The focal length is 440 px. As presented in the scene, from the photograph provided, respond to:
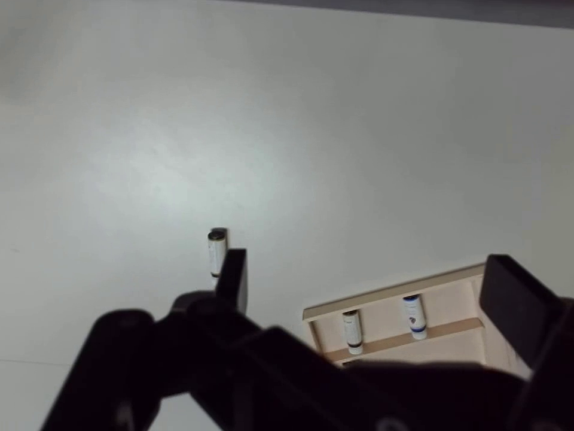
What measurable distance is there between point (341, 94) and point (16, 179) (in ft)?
1.491

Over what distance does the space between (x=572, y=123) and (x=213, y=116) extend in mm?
465

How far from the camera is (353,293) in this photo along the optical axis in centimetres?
65.6

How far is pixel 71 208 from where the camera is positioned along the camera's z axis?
616mm

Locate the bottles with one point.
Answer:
[416, 316]

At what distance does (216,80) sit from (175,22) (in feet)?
0.269

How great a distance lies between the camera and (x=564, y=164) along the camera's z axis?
1.937ft

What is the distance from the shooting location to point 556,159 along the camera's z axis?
0.588 metres

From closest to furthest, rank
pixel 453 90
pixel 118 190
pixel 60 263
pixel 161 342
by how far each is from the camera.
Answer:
1. pixel 161 342
2. pixel 453 90
3. pixel 118 190
4. pixel 60 263

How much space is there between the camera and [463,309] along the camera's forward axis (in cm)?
65.3

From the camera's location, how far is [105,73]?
55.4 centimetres

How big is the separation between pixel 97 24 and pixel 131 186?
0.206 meters

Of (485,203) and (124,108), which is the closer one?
(124,108)

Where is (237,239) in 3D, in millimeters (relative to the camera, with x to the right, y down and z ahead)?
(-72, 34, 630)

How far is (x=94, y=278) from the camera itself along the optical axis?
0.654m

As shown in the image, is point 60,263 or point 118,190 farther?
point 60,263

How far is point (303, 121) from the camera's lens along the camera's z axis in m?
0.573

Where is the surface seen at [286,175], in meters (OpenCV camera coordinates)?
(-0.001, -0.055, 0.598)
